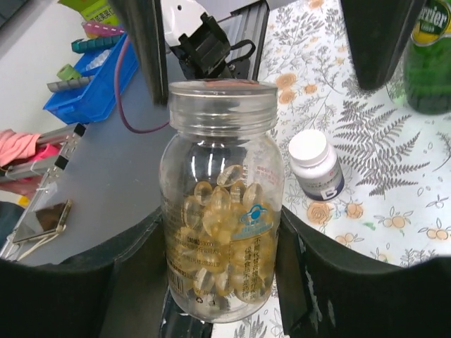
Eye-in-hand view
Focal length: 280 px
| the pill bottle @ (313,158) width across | 0.046 metres. |
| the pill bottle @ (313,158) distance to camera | 0.271 metres. |
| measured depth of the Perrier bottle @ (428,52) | 0.267 metres. |
